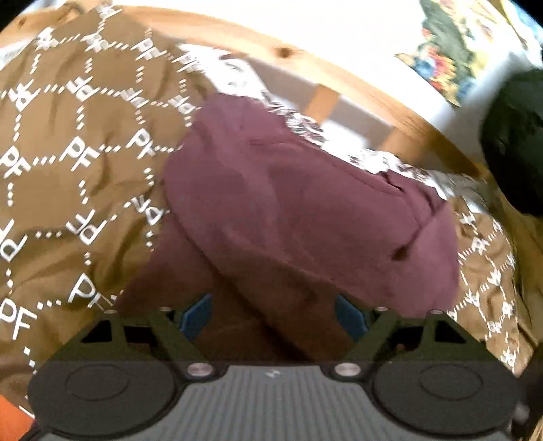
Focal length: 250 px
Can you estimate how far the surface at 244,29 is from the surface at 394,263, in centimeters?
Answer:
45.5
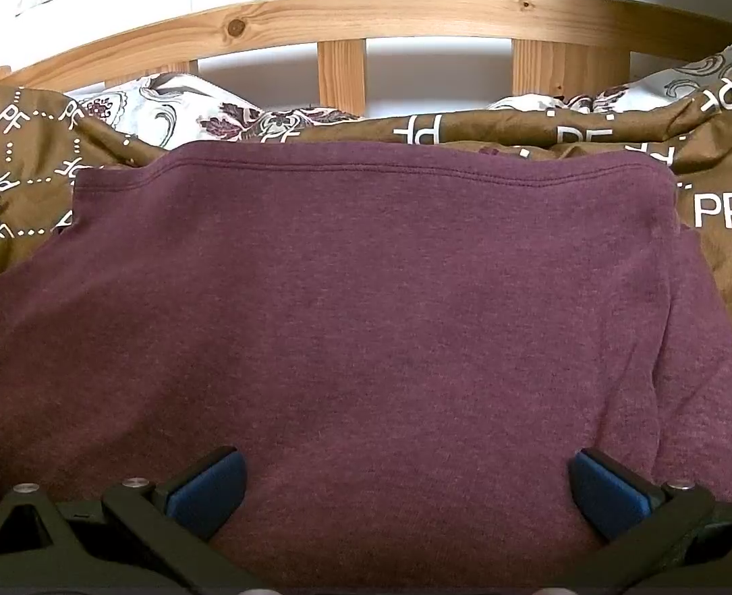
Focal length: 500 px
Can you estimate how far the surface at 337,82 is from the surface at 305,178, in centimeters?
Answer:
24.8
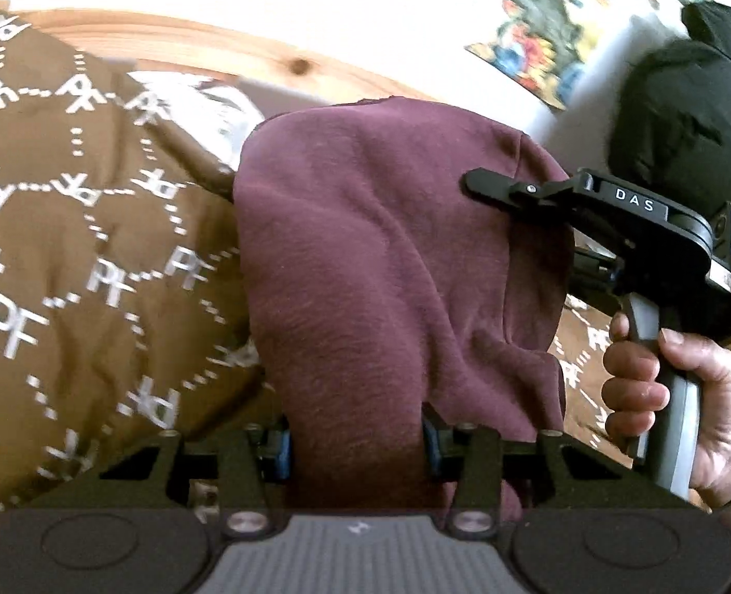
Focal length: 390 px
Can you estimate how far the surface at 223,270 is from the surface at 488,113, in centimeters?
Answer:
49.9
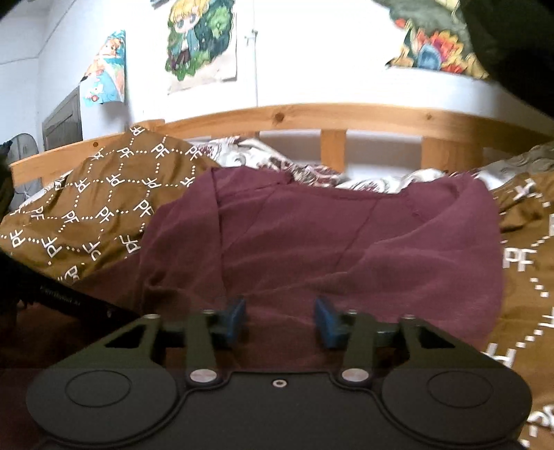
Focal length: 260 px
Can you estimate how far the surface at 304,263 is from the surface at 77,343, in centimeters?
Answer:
23.7
